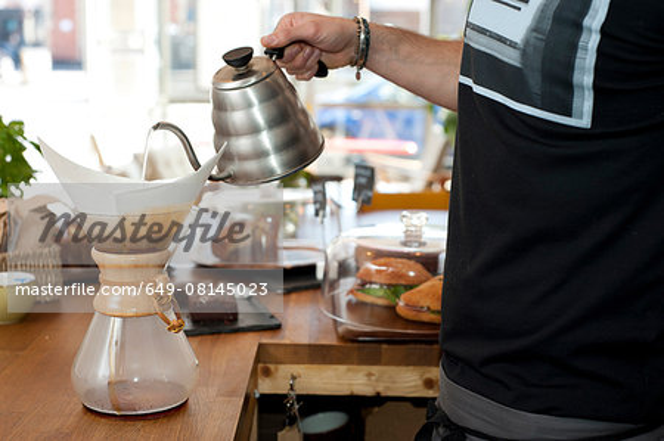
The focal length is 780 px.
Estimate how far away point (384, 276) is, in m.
1.710
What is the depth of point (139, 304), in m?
1.138
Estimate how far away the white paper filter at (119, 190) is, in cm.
108.2
